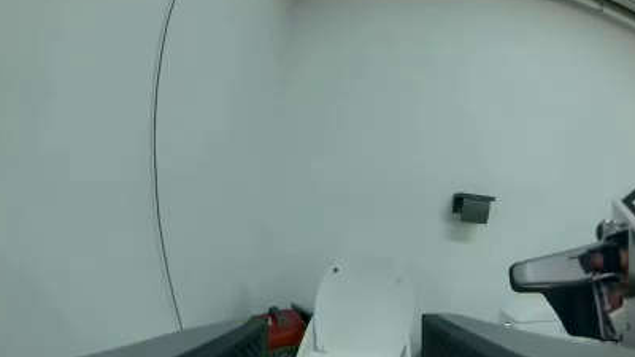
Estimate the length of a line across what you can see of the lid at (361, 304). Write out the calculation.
Real size ≈ 37.2 cm
Opposite edges: (317, 298), (412, 311)
Size in the image = sqrt((412 - 317)^2 + (311 - 298)^2) = 96 px
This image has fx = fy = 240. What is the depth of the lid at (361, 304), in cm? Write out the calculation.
Distance = focal length * real size / size in the image = 240 * 37.2 / 96 = 93.0 cm
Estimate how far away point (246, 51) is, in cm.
100.9
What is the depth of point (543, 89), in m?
1.083
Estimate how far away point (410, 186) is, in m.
1.214
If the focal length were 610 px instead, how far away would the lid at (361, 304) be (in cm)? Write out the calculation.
Distance = focal length * real size / size in the image = 610 * 37.2 / 96 = 236.4 cm
